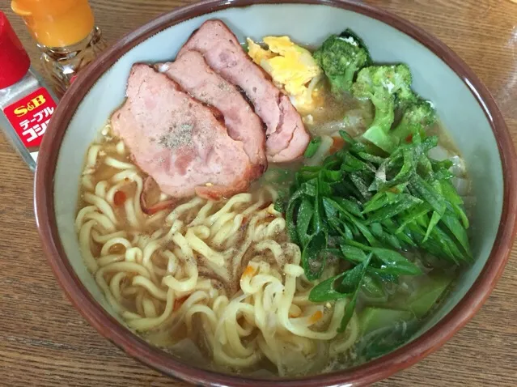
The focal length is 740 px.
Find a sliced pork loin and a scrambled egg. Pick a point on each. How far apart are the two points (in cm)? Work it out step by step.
Sliced pork loin: pixel (253, 87), depth ~ 32.5 cm
Scrambled egg: pixel (288, 67), depth ~ 33.0 cm
Difference in the image plane ~ 1.8 cm
Depth difference = 33.0 - 32.5 = 0.5 cm
Straight-line distance = sqrt(difference in the image plane**2 + depth difference**2) = sqrt(1.8**2 + 0.5**2) = 1.9 cm
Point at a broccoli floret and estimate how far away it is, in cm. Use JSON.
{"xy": [383, 99], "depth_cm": 32.4}
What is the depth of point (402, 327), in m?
0.278
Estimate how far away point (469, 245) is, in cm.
28.9
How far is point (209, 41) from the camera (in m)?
0.322
